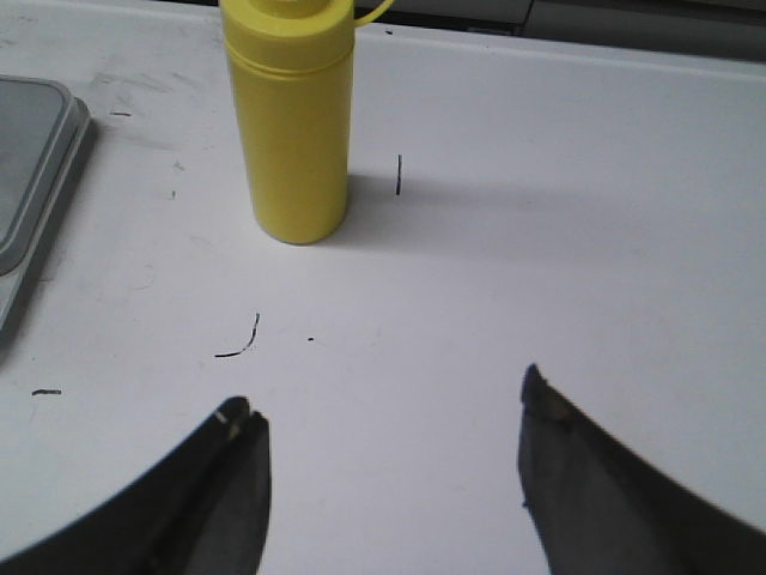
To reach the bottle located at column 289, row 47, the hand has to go left.
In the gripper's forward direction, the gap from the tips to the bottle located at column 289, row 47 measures 7.1 inches.
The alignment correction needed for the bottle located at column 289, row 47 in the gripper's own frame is 1.7 inches left and 2.9 inches up.
